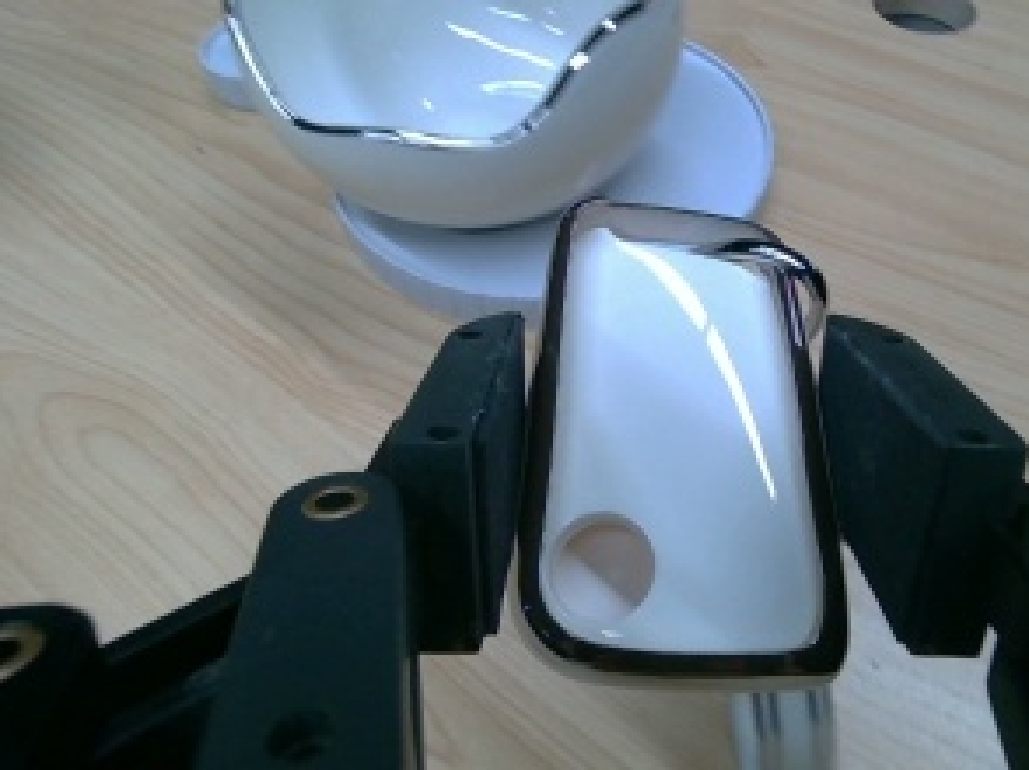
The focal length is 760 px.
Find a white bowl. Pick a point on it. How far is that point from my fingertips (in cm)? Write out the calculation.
Where the fingertips would meet: pixel (671, 394), depth: about 11.2 cm
White bowl: pixel (460, 54), depth: about 28.1 cm
Ahead = object depth - fingertip depth = 28.1 - 11.2 = 16.9 cm
Right of the fingertips: about -6.5 cm
Down from the fingertips: about -11.6 cm
Straight-line distance = sqrt(ahead^2 + right^2 + down^2) = sqrt(16.9^2 + (-6.5)^2 + (-11.6)^2) = 21.5 cm
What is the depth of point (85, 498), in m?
0.217
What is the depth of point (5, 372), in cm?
24.5
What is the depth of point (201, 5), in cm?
38.1
